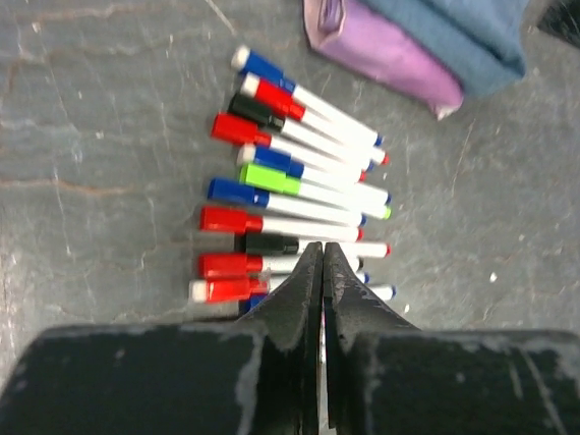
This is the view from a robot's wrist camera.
is the purple cloth @ (345,31) thinner than 8 cm across
Reply YES or NO.
Answer: YES
What depth does the camera see the purple cloth @ (345,31) at, in centimetres? Digits only.
Answer: 24.4
Estimate the actual length of the purple cloth @ (345,31). Report lengths in centimetres. Digits only.
Answer: 13.3
Determine the distance from the red pen cap @ (218,219) to the black pen cap @ (243,105). Report lengths in centimetres. Digits only.
Answer: 6.9
